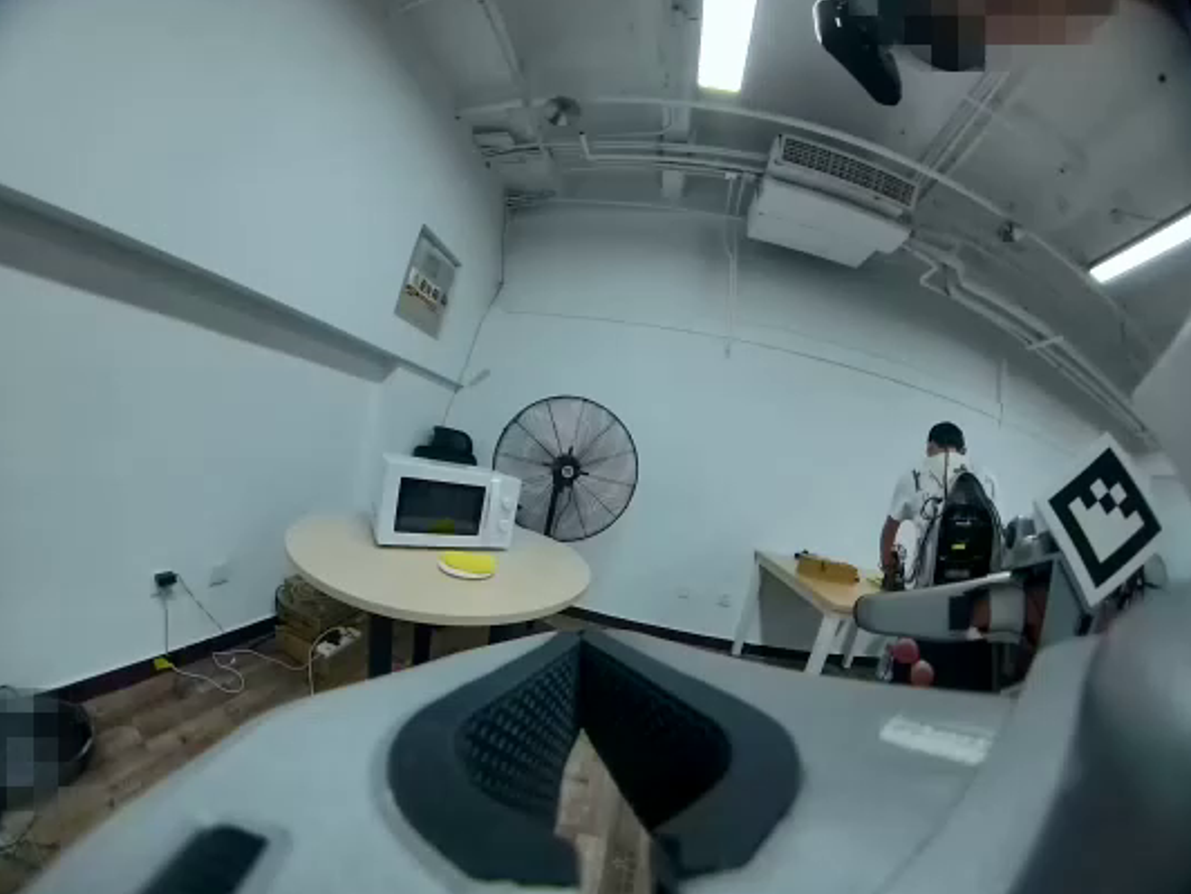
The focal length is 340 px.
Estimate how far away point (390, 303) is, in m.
1.53
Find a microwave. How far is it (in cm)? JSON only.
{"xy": [430, 505], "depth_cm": 97.7}
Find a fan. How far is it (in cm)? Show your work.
Position in the image: (569, 453)
Edge pixels: (539, 401), (598, 532)
Size in pixels = sqrt((598 - 539)**2 + (532 - 401)**2) = 144 px
Actual size ~ 78.3 cm
Depth = focal length * actual size / size in pixels = 340 * 78.3 / 144 = 184.9 cm
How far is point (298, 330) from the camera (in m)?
1.21
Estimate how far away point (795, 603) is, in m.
1.98
